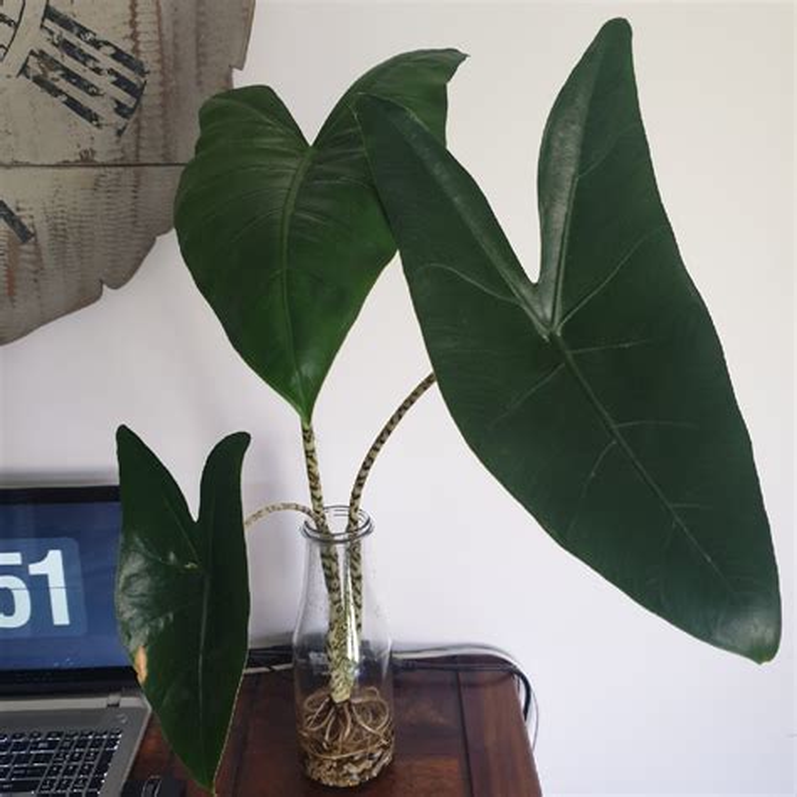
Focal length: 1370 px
(1) In the real world, how long is the clear glass bottle at (340, 658) (centimeters)? Just the number.
Solution: 23.6
(2) Check whether the width of the plant root at (345, 737) is under 20 cm.
Solution: yes
(3) distance camera the clear glass bottle at (340, 658)
(Unit: centimeters) Just the number.
Solution: 111.2
(4) Hey, how wide's the clear glass bottle at (340, 658) (centimeters)? Just the number.
Solution: 7.7
